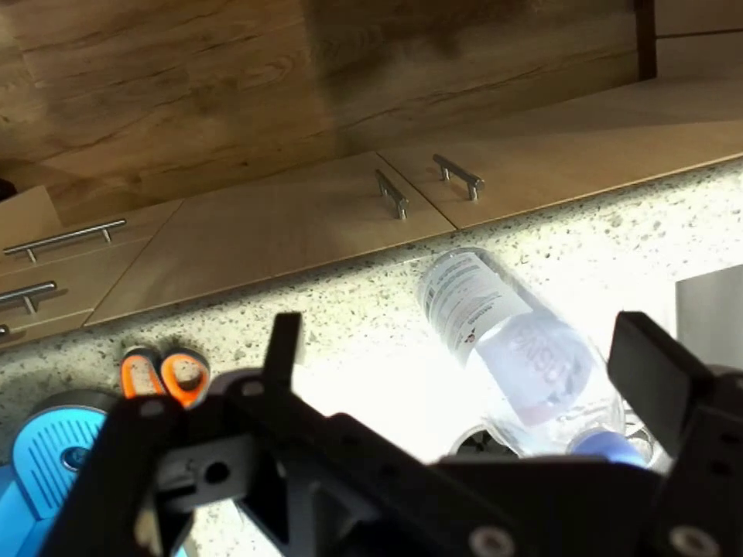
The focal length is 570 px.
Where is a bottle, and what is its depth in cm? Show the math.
Position in the image: (532, 362)
Edge pixels: (476, 396), (584, 337)
Apparent size = √((584 − 476)² + (396 − 337)²) = 123 px
True size ≈ 7.1 cm
Distance from the camera = focal length × true size ÷ apparent size = 570 × 7.1 ÷ 123 = 32.9 cm
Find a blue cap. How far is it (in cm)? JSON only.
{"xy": [604, 443], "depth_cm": 26.0}
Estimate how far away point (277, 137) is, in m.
1.30
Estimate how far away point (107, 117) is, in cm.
123.1
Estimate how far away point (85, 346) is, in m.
0.47
